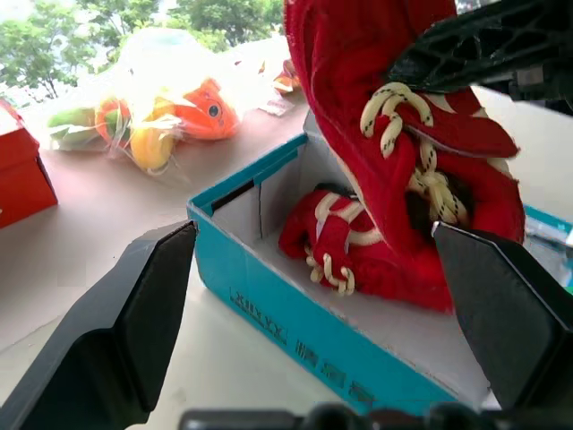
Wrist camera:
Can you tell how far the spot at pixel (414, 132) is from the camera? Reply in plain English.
The depth is 14.8 centimeters.
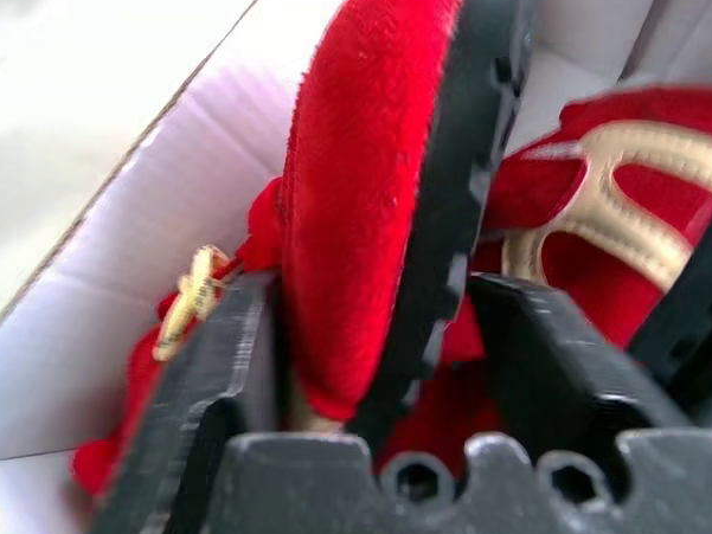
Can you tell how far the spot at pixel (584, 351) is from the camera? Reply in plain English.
The depth is 6.6 centimeters.
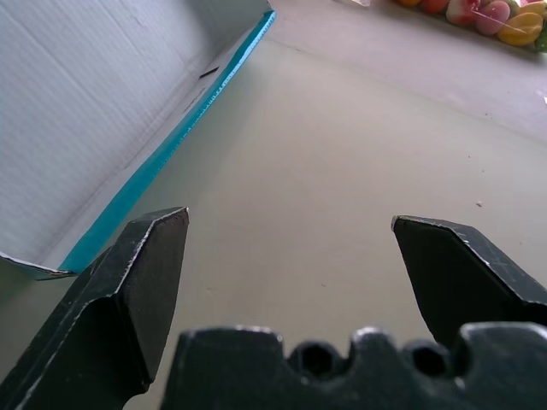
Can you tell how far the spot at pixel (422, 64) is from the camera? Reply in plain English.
The depth is 31.3 centimeters.
